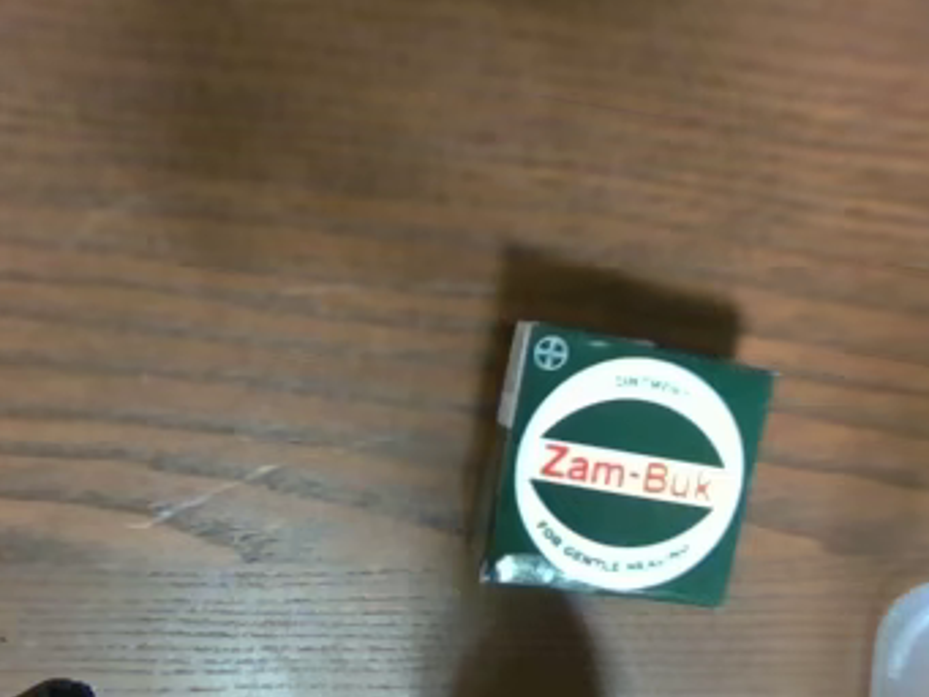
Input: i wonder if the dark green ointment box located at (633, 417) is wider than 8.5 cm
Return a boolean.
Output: False
